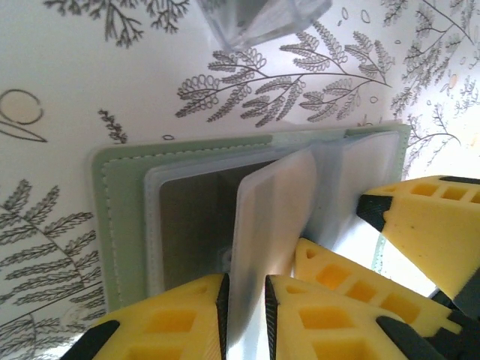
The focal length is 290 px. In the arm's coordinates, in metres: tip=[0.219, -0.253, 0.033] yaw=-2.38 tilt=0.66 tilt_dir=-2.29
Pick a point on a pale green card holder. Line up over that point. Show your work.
Pale green card holder: at (121, 168)
Going straight down, the gripper lands at: (237, 278)
Gap right in the image: about -0.026 m
Gap up in the image: about 0.042 m
Image right, in the arm's axes = (cos(yaw), sin(yaw)) = (cos(-2.38), sin(-2.38)) = (-0.724, -0.690)
Image up, in the arm's axes = (-sin(yaw), cos(yaw)) = (0.690, -0.724)
Move = gap right * image right + gap up * image up = -0.026 * (-0.724, -0.690) + 0.042 * (0.690, -0.724) = (0.048, -0.012) m
Goal = tip + move = (0.219, -0.253) + (0.048, -0.012) = (0.267, -0.265) m
Distance to move = sqrt(0.048^2 + (-0.012)^2) = 0.049 m
Lined up before moving (within 0.02 m)? 0.049 >= 0.02, so no
